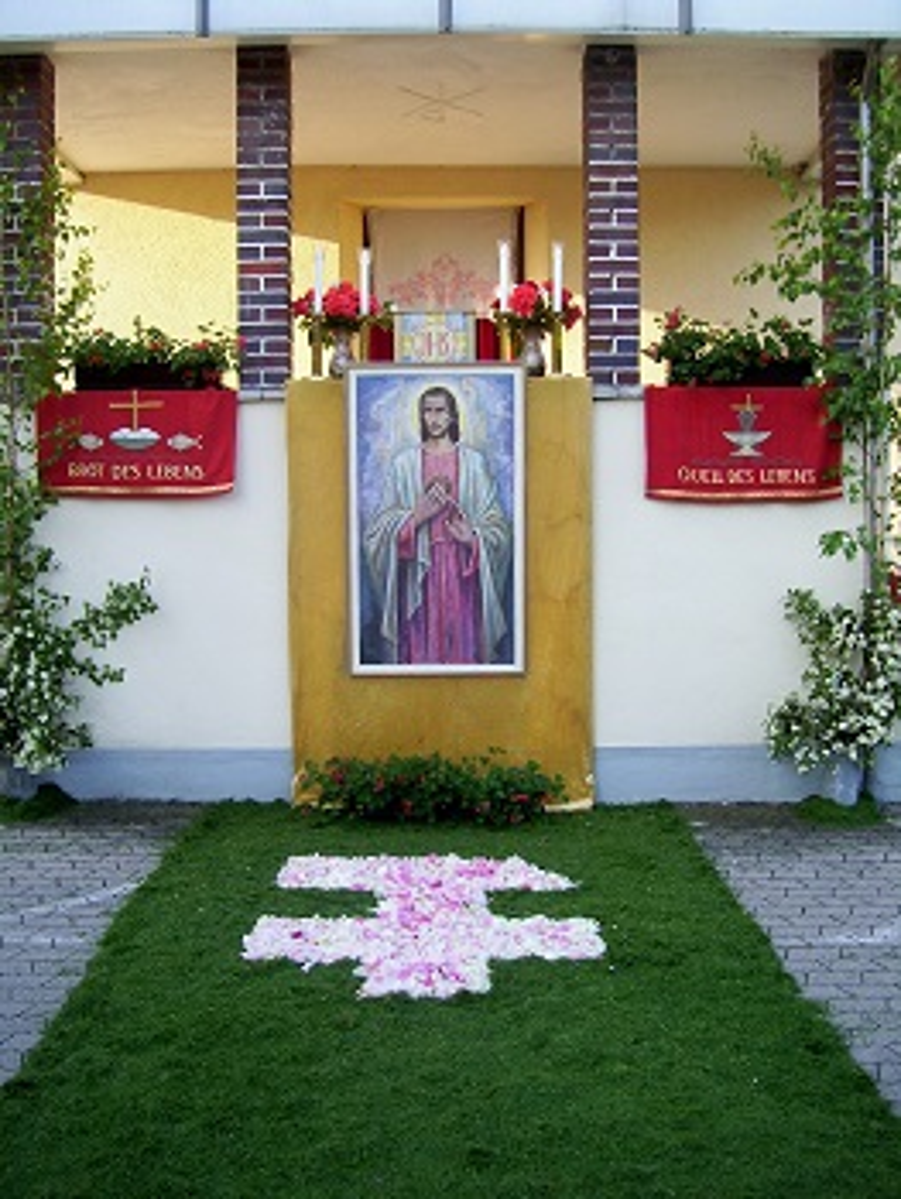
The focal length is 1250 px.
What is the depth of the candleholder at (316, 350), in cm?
637.7
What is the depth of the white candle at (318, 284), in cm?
634.5
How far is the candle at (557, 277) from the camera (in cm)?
634.4
